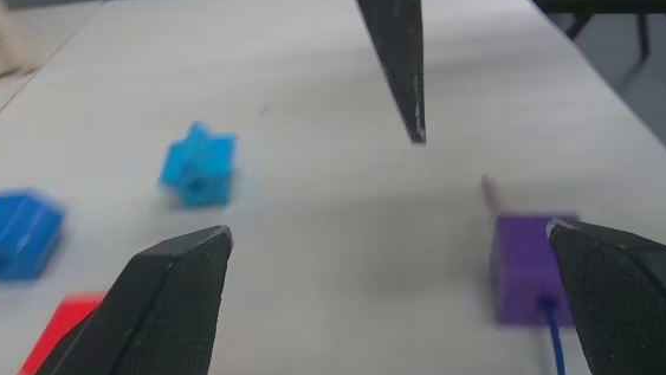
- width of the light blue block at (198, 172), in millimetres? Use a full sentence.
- Edge to edge, the light blue block at (198, 172) spans 34 mm.
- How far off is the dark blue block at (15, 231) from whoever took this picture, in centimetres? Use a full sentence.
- In this image, the depth of the dark blue block at (15, 231) is roughly 18.8 cm.
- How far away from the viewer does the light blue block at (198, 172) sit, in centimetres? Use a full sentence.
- The light blue block at (198, 172) lies at roughly 21.0 cm from the camera.
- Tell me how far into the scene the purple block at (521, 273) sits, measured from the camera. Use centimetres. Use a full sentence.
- Relative to the camera, the purple block at (521, 273) sits at a depth of 14.9 cm.
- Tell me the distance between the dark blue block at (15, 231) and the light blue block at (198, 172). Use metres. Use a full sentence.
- Measured in 3D, the distance from the dark blue block at (15, 231) to the light blue block at (198, 172) is 0.076 m.
